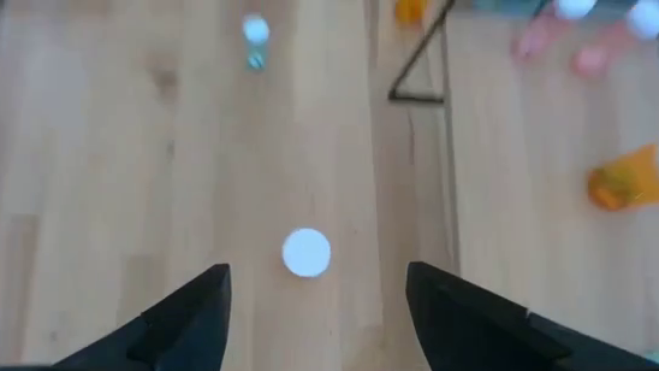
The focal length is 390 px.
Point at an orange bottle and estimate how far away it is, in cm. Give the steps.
Position in the image: (306, 252)
Endpoints: (306, 228), (306, 276)
Apparent size = 276 - 228 = 48 px
True size: about 4.6 cm
Depth = focal length * true size / apparent size = 390 * 4.6 / 48 = 37.4 cm
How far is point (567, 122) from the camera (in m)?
0.33
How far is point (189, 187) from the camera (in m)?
0.44
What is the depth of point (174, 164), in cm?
44.9
